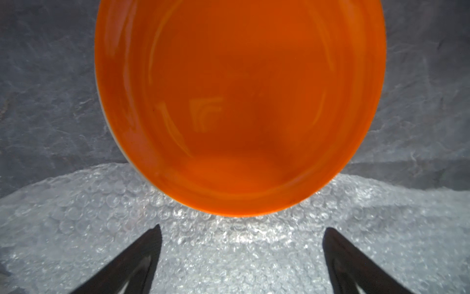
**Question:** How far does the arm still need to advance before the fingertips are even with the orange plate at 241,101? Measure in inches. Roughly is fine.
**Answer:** ~2 in

